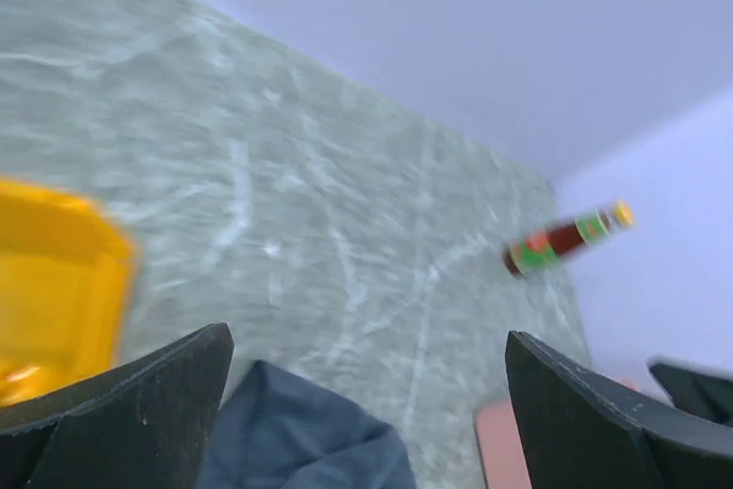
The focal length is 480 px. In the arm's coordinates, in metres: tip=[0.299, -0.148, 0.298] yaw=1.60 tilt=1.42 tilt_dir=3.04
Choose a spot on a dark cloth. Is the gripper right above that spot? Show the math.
Dark cloth: pixel (308, 485)
Spot straight below the gripper: (126, 446)
Offset right in the picture ~ 0.127 m
Offset up in the picture ~ -0.020 m
Picture right, in the arm's axes = (cos(yaw), sin(yaw)) = (cos(1.60), sin(1.60)) = (-0.029, 1.000)
Picture up, in the arm's axes = (-sin(yaw), cos(yaw)) = (-1.000, -0.029)
Move = offset right * picture right + offset up * picture up = 0.127 * (-0.029, 1.000) + (-0.020) * (-1.000, -0.029) = (0.016, 0.128) m
New position = tip + move = (0.299, -0.148) + (0.016, 0.128) = (0.315, -0.020) m
Distance to move = sqrt(0.016**2 + 0.128**2) = 0.129 m
Lined up (within 0.02 m)? 0.129 >= 0.02, so no
